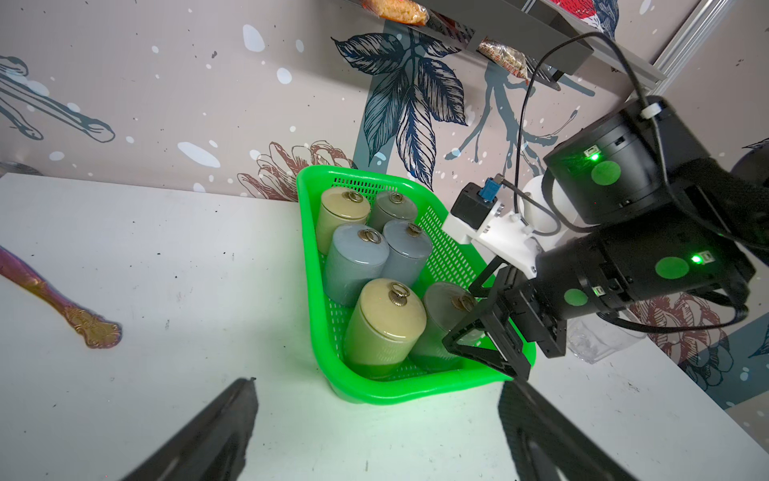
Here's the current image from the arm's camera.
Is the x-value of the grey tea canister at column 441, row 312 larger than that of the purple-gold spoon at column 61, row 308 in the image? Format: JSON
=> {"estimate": "yes"}
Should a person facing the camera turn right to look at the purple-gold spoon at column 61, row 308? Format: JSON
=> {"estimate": "yes"}
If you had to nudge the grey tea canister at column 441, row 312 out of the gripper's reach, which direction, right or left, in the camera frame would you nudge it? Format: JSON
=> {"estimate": "right"}
